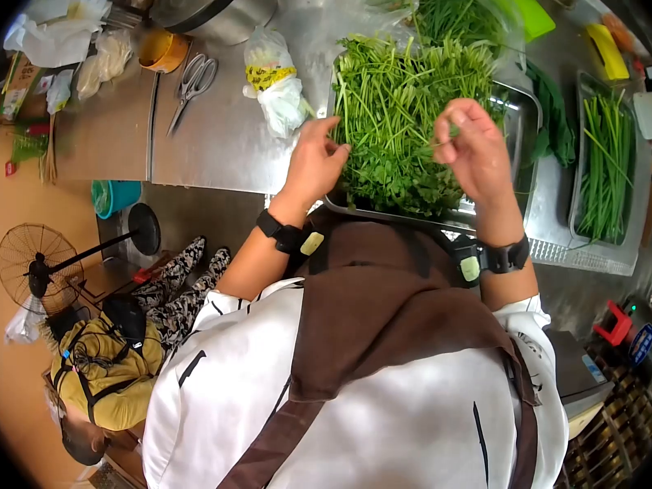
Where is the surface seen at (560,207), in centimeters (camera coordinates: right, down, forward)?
(52.1, -7.7, 36.7)

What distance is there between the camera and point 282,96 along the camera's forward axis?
1.199 ft

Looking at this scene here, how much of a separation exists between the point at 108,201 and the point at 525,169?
2.096 m

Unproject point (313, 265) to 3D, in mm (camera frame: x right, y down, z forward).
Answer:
(-16, 28, 343)

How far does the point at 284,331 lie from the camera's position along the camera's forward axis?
165 mm

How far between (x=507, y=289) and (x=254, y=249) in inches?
13.60

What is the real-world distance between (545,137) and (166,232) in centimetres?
199.0

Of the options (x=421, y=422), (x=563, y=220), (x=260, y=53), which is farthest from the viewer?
(x=563, y=220)

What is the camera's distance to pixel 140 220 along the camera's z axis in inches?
61.14

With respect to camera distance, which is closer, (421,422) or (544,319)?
(421,422)

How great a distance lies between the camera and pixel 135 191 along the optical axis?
1499 millimetres

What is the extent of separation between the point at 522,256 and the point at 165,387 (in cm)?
37.6

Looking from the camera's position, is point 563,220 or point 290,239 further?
point 563,220

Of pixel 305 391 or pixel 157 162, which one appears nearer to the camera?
pixel 305 391

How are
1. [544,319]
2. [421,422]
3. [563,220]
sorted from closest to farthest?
[421,422], [544,319], [563,220]

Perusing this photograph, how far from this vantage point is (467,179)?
0.248 metres

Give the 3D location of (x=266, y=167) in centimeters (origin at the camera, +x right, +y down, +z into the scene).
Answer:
(-11.8, -15.2, 47.3)

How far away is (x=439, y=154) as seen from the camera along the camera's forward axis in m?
0.231

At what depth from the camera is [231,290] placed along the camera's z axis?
30.8 cm

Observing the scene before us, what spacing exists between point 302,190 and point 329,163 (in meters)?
0.051

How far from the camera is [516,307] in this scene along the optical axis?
0.250 m

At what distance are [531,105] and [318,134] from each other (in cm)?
41.2

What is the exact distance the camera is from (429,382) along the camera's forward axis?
0.149 m
